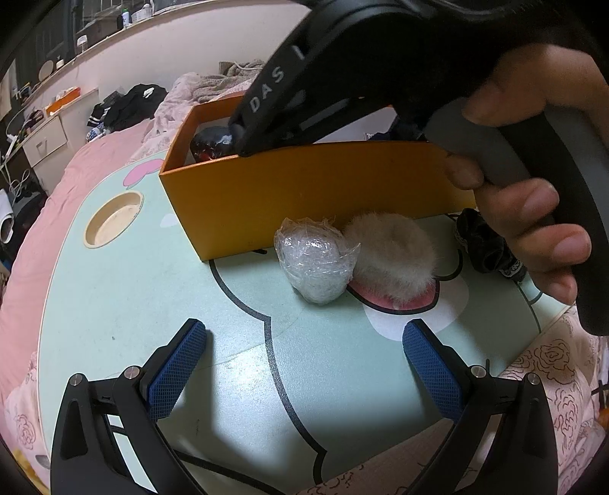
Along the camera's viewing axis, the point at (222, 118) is 17.4 centimeters out.
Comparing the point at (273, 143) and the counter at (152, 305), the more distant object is the counter at (152, 305).
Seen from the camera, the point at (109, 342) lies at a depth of 10.0 centimeters.
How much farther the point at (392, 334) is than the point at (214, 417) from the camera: 2.7 centimeters.
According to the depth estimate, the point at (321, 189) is 11.8 centimeters from the camera.
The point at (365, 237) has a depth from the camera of 11.7 centimeters.
